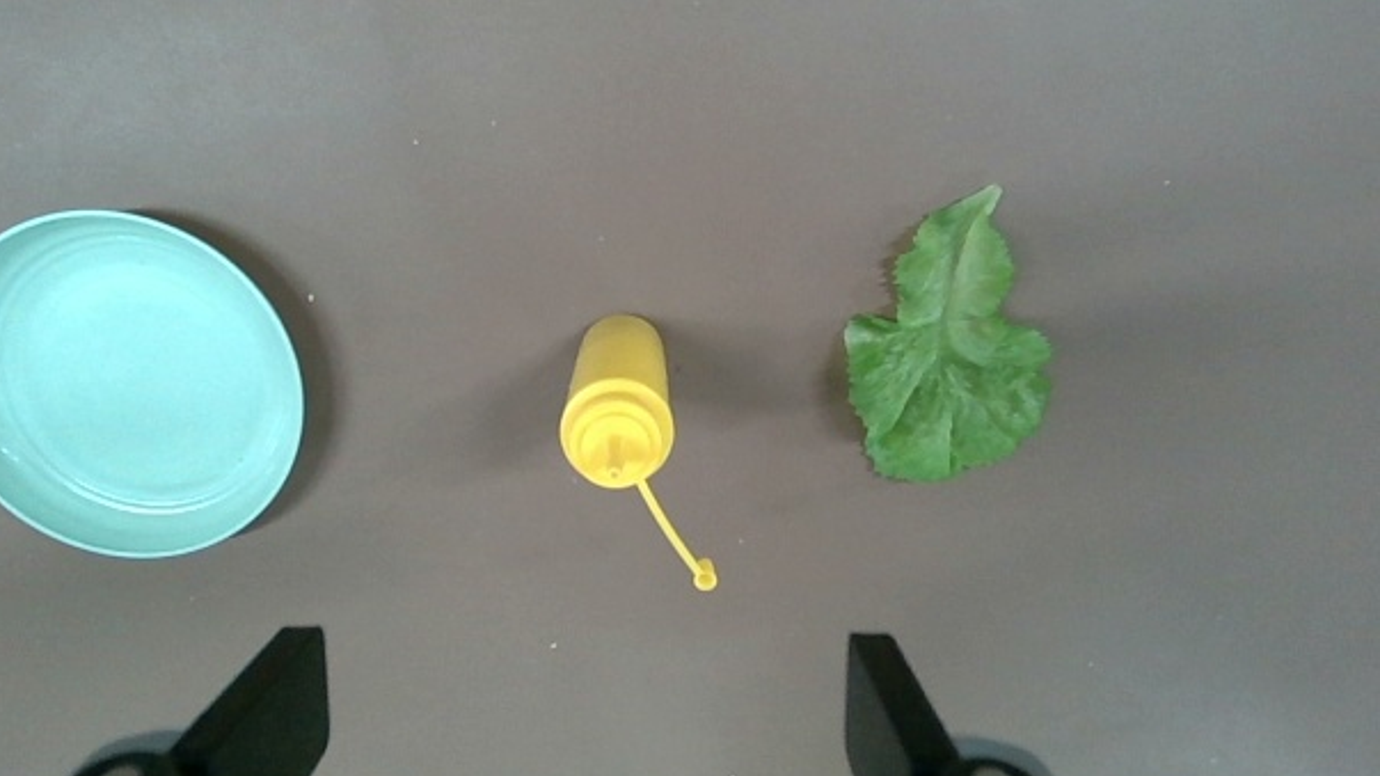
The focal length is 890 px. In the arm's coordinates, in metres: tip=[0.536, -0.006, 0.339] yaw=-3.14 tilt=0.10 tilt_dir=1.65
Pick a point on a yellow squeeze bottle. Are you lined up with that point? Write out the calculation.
Yellow squeeze bottle: at (619, 417)
Spot straight below the gripper: (622, 309)
Gap right in the picture ≈ 0.001 m
Gap up in the picture ≈ -0.016 m
Picture right, in the arm's axes = (cos(yaw), sin(yaw)) = (cos(-3.14), sin(-3.14)) = (-1.000, -0.002)
Picture up, in the arm's axes = (-sin(yaw), cos(yaw)) = (0.002, -1.000)
Move = gap right · picture right + gap up · picture up = 0.001 · (-1.000, -0.002) + (-0.016) · (0.002, -1.000) = (-0.001, 0.016) m
Goal = tip + move = (0.536, -0.006) + (-0.001, 0.016) = (0.535, 0.010) m
Distance to move = √((-0.001)² + 0.016²) = 0.016 m
Lined up (within 0.02 m)? 0.016 < 0.02, so yes
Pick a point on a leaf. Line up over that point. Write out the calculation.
Leaf: at (950, 385)
Spot straight below the gripper: (622, 309)
Gap right in the picture ≈ 0.185 m
Gap up in the picture ≈ -0.045 m
Picture right, in the arm's axes = (cos(yaw), sin(yaw)) = (cos(-3.14), sin(-3.14)) = (-1.000, -0.002)
Picture up, in the arm's axes = (-sin(yaw), cos(yaw)) = (0.002, -1.000)
Move = gap right · picture right + gap up · picture up = 0.185 · (-1.000, -0.002) + (-0.045) · (0.002, -1.000) = (-0.185, 0.045) m
Goal = tip + move = (0.536, -0.006) + (-0.185, 0.045) = (0.351, 0.039) m
Distance to move = √((-0.185)² + 0.045²) = 0.190 m
Lined up before the move (within 0.02 m)? 0.190 ≥ 0.02, so no
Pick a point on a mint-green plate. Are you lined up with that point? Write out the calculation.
Mint-green plate: at (115, 378)
Spot straight below the gripper: (622, 309)
Gap right in the picture ≈ -0.287 m
Gap up in the picture ≈ -0.035 m
Picture right, in the arm's axes = (cos(yaw), sin(yaw)) = (cos(-3.14), sin(-3.14)) = (-1.000, -0.002)
Picture up, in the arm's axes = (-sin(yaw), cos(yaw)) = (0.002, -1.000)
Move = gap right · picture right + gap up · picture up = -0.287 · (-1.000, -0.002) + (-0.035) · (0.002, -1.000) = (0.287, 0.036) m
Goal = tip + move = (0.536, -0.006) + (0.287, 0.036) = (0.823, 0.030) m
Distance to move = √(0.287² + 0.036²) = 0.289 m
Lined up (within 0.02 m)? 0.289 ≥ 0.02, so no
